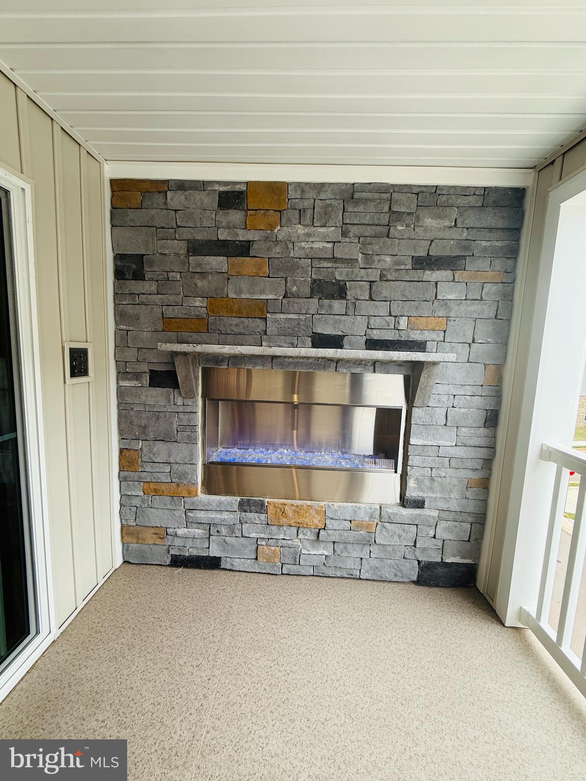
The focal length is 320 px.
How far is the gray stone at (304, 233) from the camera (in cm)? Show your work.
Edges: (276, 234), (340, 234)
Physical size ≈ 36.1 cm
Size in pixels = 340 − 276 = 64 px
Depth = focal length × physical size / size in pixels = 320 × 36.1 / 64 = 180.5 cm
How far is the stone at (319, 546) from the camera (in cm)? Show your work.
Edges: (301, 546), (333, 548)
Physical size ≈ 20.5 cm
Size in pixels = √((333 − 301)² + (548 − 546)²) = 32 px
Depth = focal length × physical size / size in pixels = 320 × 20.5 / 32 = 205.0 cm
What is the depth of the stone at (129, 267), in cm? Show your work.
Edges: (114, 267), (144, 267)
Physical size ≈ 17.7 cm
Size in pixels = 144 − 114 = 30 px
Depth = focal length × physical size / size in pixels = 320 × 17.7 / 30 = 188.8 cm
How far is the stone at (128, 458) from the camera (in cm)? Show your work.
Edges: (130, 448), (130, 471)
Physical size ≈ 14.2 cm
Size in pixels = 471 − 448 = 23 px
Depth = focal length × physical size / size in pixels = 320 × 14.2 / 23 = 197.6 cm
